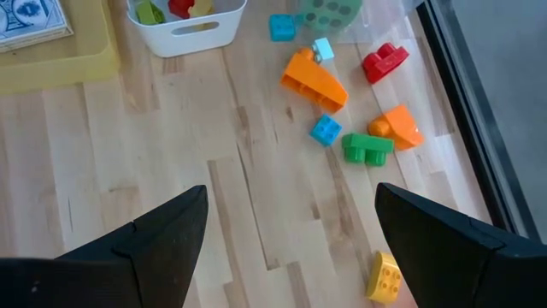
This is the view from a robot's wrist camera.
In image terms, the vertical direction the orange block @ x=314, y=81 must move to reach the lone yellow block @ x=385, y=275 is down.
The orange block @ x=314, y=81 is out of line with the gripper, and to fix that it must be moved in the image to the left.
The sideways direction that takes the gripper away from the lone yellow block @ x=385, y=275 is left.
